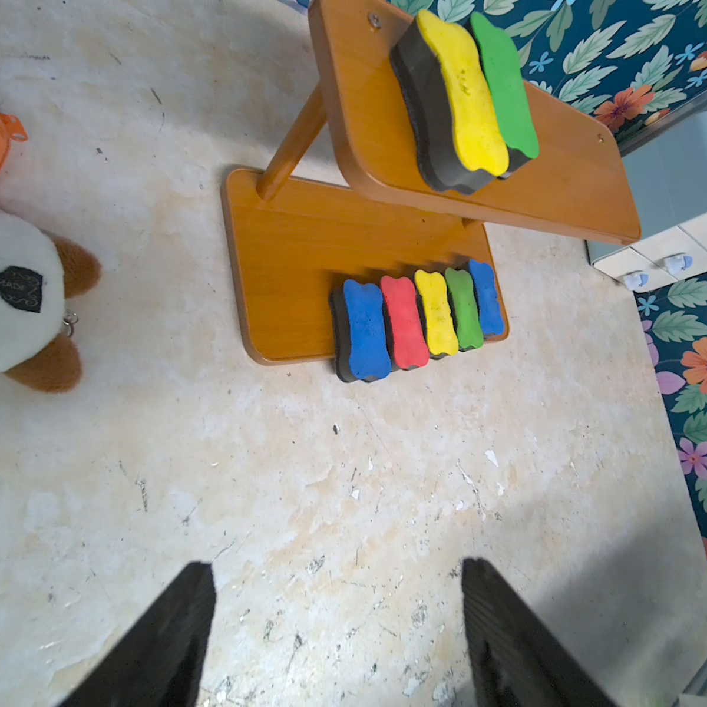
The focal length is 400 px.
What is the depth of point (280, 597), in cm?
24.5
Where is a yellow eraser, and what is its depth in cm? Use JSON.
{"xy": [428, 281], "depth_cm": 34.3}
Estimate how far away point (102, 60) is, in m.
0.259
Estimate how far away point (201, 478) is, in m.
0.235
